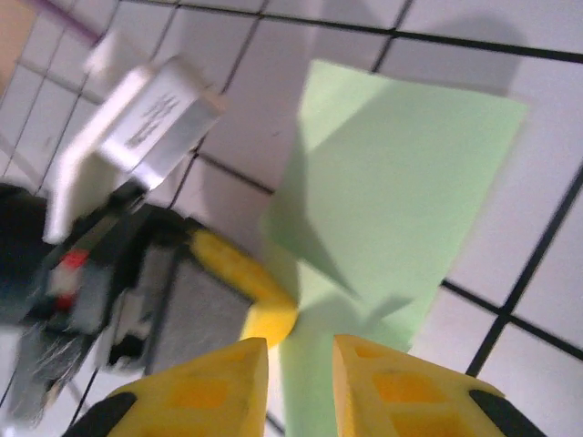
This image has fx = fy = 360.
**Question:** How far is the white box at (138, 118) from where the picture was taken, in cm?
**Answer:** 11.6 centimetres

**Question:** Along the viewing direction, how far away is pixel (66, 306), in cm?
**Answer:** 11.4 centimetres

**Question:** Pixel (271, 152) closer than 30 centimetres to the lens? True or false?
**Answer:** true

